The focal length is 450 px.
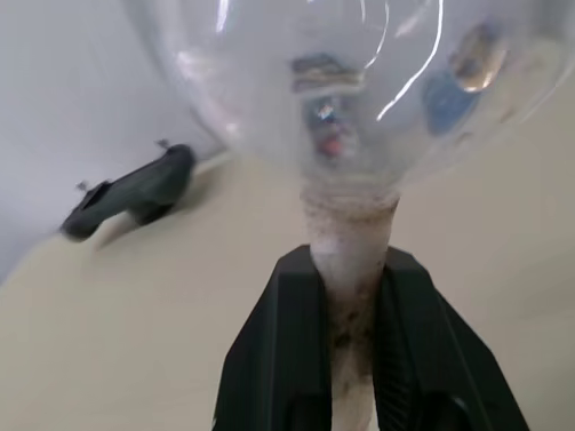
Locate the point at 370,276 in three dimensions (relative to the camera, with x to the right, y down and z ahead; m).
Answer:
(0.014, 0.010, 0.075)

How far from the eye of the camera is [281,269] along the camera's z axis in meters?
0.077

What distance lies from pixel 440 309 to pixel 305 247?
0.026 meters

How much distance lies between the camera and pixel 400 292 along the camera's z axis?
72 mm

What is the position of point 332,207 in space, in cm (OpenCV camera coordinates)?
(0.7, -0.1, 6.7)

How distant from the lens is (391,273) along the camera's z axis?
76mm

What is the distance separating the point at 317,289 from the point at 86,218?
0.617 metres

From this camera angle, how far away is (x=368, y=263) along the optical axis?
73mm

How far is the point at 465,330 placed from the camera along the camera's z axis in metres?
0.067

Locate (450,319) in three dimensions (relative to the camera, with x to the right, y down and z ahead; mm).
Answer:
(25, 16, 68)

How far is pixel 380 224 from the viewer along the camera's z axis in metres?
0.070

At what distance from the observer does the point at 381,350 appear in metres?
0.074

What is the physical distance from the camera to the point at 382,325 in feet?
0.245

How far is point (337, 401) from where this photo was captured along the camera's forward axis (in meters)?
0.083
